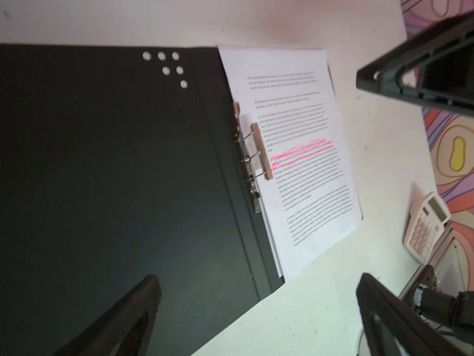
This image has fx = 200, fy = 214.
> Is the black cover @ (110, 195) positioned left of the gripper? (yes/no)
yes
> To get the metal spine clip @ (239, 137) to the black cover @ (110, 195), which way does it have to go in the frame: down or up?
down
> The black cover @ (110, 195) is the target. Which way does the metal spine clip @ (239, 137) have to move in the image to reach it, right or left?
left
